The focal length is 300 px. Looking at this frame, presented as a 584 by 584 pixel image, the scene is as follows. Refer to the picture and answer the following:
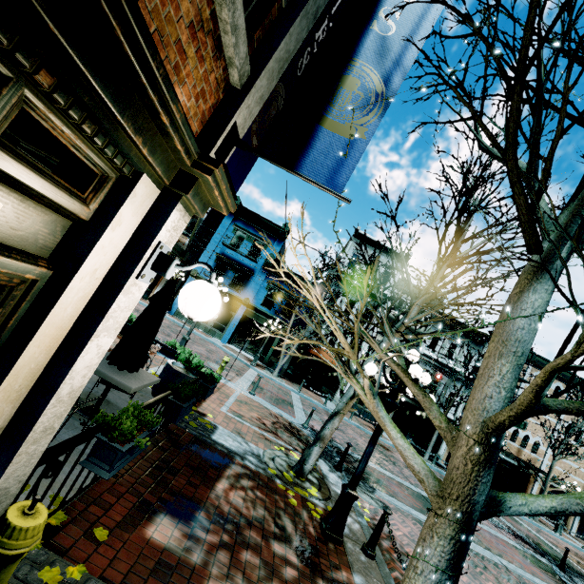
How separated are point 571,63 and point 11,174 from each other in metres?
3.15

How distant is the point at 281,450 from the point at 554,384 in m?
29.1

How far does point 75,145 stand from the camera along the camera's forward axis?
5.29 feet

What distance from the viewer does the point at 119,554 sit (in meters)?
3.10

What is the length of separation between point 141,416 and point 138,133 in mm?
3018

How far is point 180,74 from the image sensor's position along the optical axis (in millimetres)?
1831

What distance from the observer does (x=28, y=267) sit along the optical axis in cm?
169

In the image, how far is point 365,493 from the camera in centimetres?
890

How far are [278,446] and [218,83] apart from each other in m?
8.57

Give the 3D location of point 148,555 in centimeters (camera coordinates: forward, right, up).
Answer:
(325, -153, -282)

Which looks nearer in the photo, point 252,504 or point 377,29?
point 377,29

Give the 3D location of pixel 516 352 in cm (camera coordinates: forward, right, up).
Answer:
(229, 171, -46)

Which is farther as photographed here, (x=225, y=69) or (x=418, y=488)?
(x=418, y=488)

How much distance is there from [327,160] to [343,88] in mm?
665

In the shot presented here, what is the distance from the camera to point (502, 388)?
225 centimetres

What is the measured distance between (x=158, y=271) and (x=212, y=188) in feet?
2.39

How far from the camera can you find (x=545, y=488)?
20.9 meters

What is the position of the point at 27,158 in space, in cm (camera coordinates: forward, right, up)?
(144, -124, 62)

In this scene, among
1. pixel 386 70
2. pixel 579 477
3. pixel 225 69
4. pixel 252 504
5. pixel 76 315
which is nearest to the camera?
pixel 76 315

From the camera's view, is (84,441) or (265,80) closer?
(265,80)

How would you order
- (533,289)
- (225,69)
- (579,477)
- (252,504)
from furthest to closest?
(579,477) → (252,504) → (533,289) → (225,69)

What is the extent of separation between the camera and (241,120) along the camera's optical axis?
246 centimetres

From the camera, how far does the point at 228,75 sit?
2.29m
